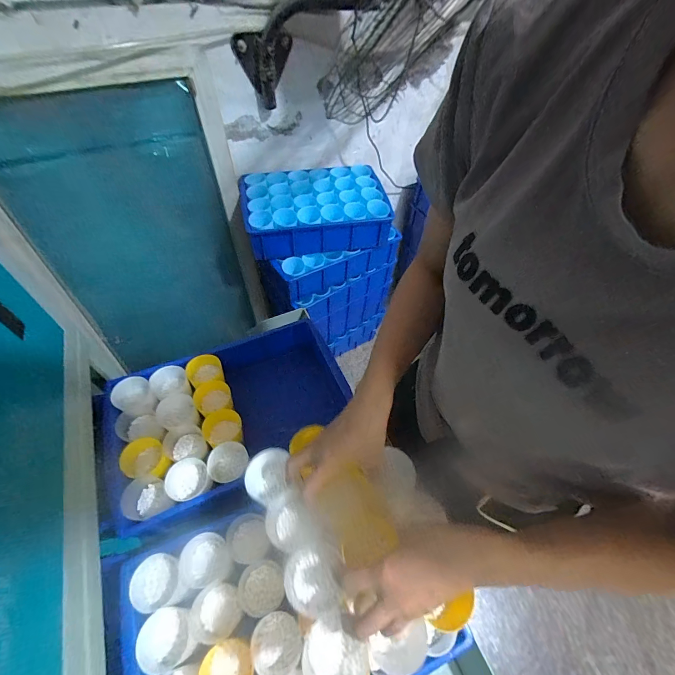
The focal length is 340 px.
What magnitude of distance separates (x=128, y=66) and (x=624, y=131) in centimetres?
92.6

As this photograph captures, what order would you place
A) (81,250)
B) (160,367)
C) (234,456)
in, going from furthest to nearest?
(81,250) > (160,367) > (234,456)

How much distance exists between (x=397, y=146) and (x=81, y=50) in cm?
86.7

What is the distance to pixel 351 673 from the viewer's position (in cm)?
32.5

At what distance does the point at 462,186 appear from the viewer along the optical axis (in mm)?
267

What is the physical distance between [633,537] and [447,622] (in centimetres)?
18.4

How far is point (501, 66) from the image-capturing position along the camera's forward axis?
21.5 centimetres

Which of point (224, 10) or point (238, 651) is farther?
point (224, 10)

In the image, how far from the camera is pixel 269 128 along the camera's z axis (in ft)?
3.047

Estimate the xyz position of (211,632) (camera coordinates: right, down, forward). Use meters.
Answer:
(-0.167, 0.391, 0.447)

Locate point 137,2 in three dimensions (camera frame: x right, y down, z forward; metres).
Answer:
(-0.415, -0.696, 0.700)

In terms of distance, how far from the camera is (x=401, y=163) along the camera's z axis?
1.210 meters

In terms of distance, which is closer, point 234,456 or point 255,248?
point 234,456

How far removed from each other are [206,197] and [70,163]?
29.8cm

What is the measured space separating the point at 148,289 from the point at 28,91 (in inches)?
19.25

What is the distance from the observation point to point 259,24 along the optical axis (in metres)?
0.763

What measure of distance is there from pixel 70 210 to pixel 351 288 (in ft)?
2.488

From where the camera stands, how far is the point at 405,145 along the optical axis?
116.6cm

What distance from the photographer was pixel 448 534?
0.310 meters

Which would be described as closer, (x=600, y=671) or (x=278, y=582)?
(x=278, y=582)

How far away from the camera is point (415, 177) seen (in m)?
1.284

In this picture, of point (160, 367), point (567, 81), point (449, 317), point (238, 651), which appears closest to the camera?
point (567, 81)

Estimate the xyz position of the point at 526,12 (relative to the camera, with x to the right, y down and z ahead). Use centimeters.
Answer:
(11.3, -19.4, 20.1)
